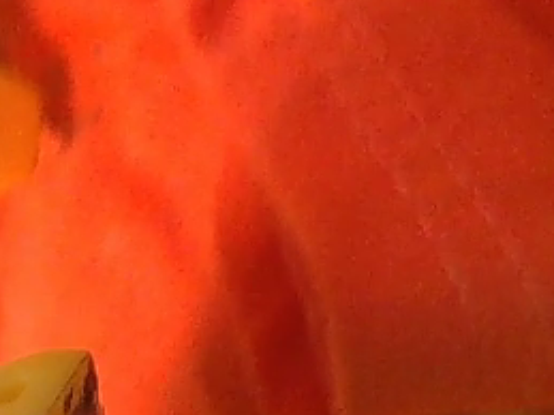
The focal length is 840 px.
the spot at pixel (114, 50)/the spot at pixel (542, 133) farther from lens - The spot at pixel (114, 50).
range to the spot at pixel (253, 217) - 11.1 cm.
est. distance the spot at pixel (450, 67) to the spot at pixel (114, 50) - 6.1 cm.
distance between the spot at pixel (396, 26) and the spot at pixel (253, 217) - 3.4 cm.
